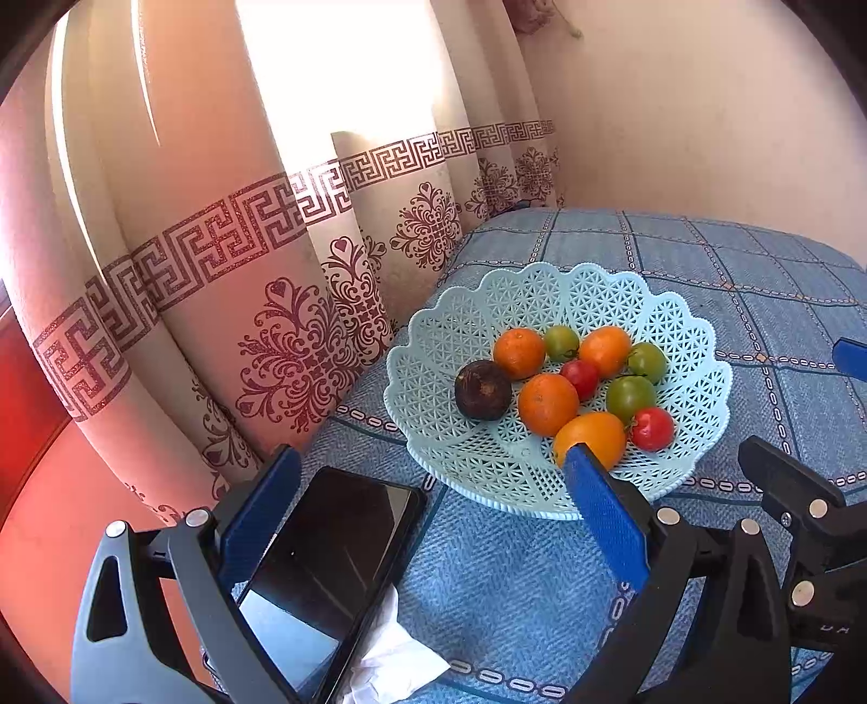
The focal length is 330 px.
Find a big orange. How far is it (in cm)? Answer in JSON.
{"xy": [549, 402], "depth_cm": 18.3}
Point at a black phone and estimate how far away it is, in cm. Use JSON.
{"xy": [314, 590], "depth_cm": 14.3}
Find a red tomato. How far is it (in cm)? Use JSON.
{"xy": [651, 431], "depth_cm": 14.8}
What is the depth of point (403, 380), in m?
0.211
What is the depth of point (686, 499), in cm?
13.6
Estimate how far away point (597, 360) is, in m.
0.211
